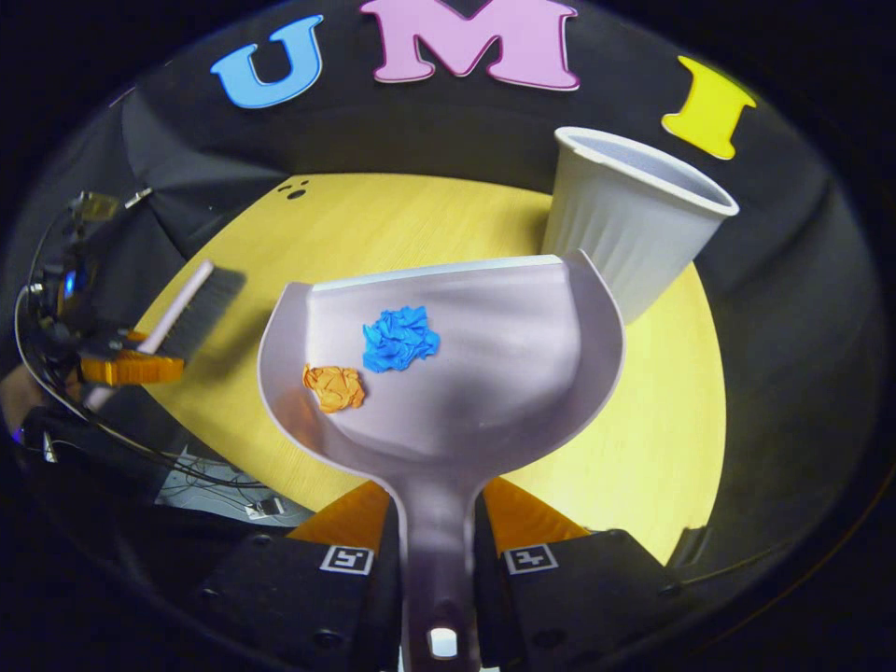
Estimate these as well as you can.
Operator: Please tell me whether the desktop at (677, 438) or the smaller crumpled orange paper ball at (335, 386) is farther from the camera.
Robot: the desktop
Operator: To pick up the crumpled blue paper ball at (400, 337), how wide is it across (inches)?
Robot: 1.9 inches
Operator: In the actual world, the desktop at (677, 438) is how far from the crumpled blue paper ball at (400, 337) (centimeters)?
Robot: 35.8 centimeters
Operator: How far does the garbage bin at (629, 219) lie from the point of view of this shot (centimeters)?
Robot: 18.8 centimeters
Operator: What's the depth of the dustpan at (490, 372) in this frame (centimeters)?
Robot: 16.8 centimeters
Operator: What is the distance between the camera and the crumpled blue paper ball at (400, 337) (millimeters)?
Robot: 179 millimeters
